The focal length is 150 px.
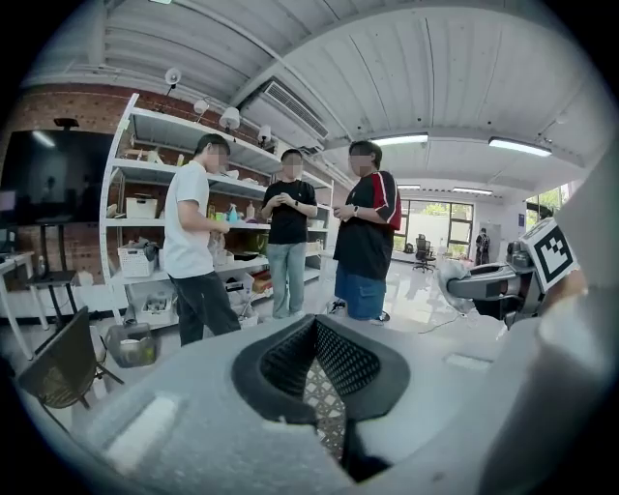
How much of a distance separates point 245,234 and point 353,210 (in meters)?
1.628

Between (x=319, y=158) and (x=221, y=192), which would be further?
(x=319, y=158)

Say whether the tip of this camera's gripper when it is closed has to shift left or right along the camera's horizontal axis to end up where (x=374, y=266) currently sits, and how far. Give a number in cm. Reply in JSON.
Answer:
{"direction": "right", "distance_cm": 37.9}

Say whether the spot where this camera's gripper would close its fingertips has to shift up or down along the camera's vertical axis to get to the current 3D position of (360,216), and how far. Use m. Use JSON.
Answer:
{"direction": "up", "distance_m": 0.215}

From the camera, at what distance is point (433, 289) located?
251.8cm

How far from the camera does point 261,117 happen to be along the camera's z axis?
1609mm

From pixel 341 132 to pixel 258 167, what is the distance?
5.600 feet

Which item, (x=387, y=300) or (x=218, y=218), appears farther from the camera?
(x=387, y=300)

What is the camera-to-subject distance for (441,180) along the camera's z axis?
2972 millimetres

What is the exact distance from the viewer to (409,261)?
4.887 meters

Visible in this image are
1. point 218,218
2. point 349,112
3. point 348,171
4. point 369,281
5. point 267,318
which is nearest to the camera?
point 369,281

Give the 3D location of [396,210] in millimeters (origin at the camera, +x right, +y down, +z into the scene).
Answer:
(477, -186, 737)

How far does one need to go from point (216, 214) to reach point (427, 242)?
235.87 inches

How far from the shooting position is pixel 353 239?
0.898 metres

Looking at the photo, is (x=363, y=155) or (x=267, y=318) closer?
(x=363, y=155)

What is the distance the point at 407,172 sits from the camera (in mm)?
3421

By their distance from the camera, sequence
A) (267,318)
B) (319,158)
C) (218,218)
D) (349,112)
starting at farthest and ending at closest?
(319,158), (349,112), (267,318), (218,218)

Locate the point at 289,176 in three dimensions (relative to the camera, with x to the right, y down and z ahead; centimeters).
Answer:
(-18.4, -59.7, 122.3)

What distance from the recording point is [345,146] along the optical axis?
2471 mm

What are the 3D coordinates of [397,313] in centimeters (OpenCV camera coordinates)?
(120.5, 97.9, 174.6)

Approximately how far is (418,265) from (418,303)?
304.9 centimetres

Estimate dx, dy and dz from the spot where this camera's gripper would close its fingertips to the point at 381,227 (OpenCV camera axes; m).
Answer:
(0.419, -0.149, 0.715)

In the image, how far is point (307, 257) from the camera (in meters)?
3.074

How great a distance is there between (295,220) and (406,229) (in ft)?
18.105

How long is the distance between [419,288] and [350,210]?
2940 mm

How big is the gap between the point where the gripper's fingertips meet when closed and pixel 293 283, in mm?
1360

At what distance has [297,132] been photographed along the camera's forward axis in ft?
6.551
